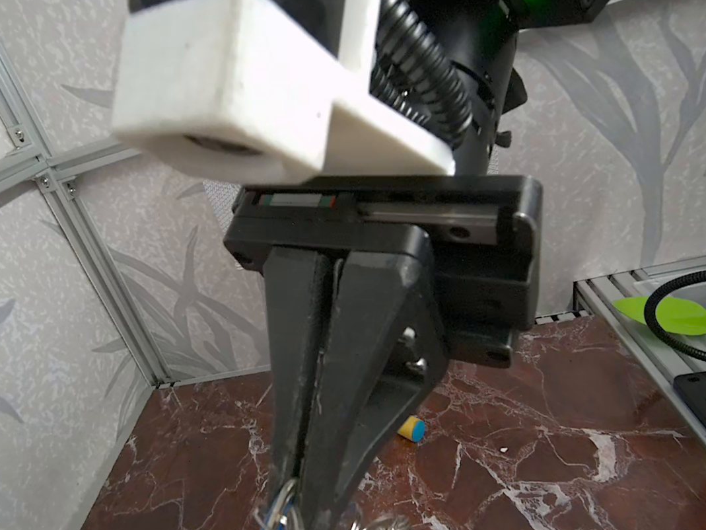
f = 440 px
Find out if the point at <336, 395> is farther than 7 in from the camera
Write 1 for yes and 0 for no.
0
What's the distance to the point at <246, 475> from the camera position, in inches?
About 21.0 in
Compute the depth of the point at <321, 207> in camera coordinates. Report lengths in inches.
About 5.7 in
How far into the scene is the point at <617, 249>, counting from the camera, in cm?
About 70.4 cm
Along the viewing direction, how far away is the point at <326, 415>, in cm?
About 12.2 cm
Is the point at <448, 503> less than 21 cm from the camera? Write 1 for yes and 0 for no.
0
